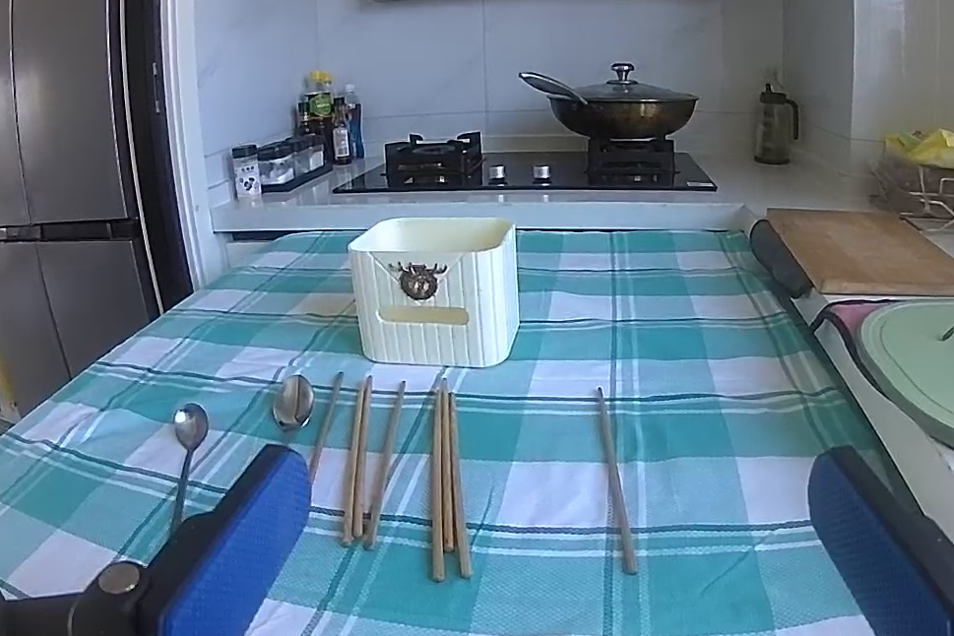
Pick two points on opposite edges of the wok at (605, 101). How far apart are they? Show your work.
Actual size ≈ 29.9 cm
Edge pixels: (550, 101), (696, 101)
Apparent size = 696 − 550 = 146 px
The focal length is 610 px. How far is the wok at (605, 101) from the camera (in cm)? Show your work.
Depth = focal length × actual size / apparent size = 610 × 29.9 / 146 = 124.9 cm
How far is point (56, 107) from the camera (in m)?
0.980
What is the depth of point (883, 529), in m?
0.079
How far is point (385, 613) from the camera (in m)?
0.309
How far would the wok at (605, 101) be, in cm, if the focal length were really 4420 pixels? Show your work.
Depth = focal length × actual size / apparent size = 4420 × 29.9 / 146 = 905.2 cm
